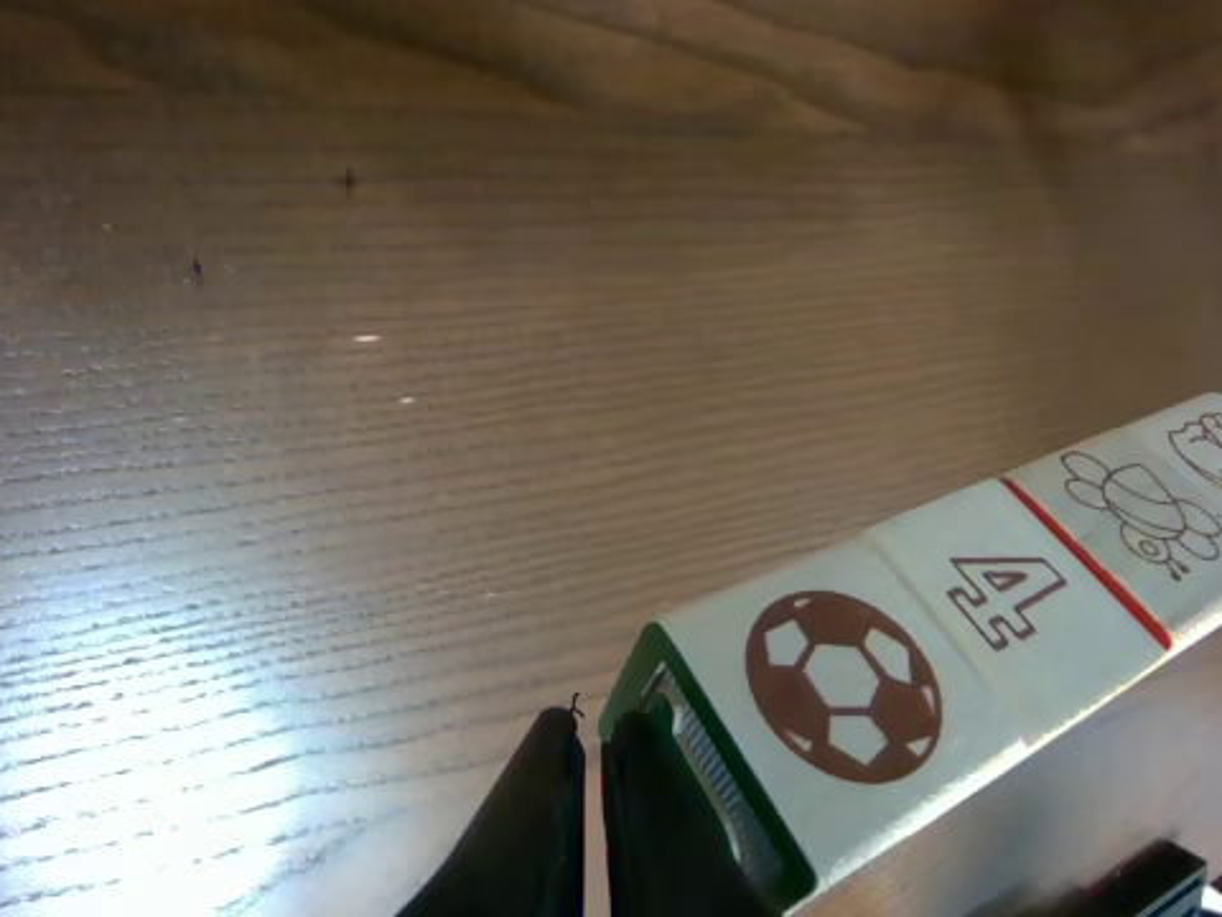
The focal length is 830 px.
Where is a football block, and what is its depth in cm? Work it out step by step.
Position in the image: (882, 671)
Edges: (910, 513), (1054, 735)
Size in the image = √((1054 − 910)² + (735 − 513)²) = 265 px
Actual size ≈ 3.0 cm
Distance from the camera = focal length × actual size / size in the image = 830 × 3.0 / 265 = 9.4 cm
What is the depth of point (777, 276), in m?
0.252
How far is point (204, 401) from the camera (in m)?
0.180
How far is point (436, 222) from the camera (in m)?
0.197
